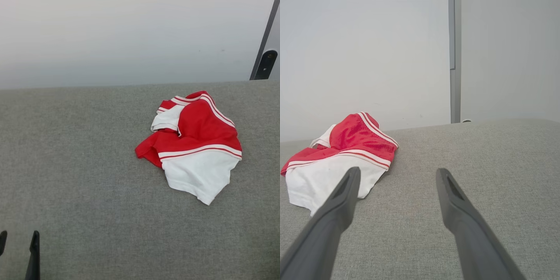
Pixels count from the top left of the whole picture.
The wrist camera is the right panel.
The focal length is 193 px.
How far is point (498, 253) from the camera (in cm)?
6.1
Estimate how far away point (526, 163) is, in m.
0.29
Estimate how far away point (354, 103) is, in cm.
65.4
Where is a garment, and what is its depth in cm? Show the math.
Location: (342, 159)
Opposite edges: (292, 204), (384, 133)
Span in pixels = √((384 - 292)² + (204 - 133)²) = 116 px
Actual span ≈ 18.5 cm
Depth = focal length × actual span / span in pixels = 193 × 18.5 / 116 = 30.8 cm
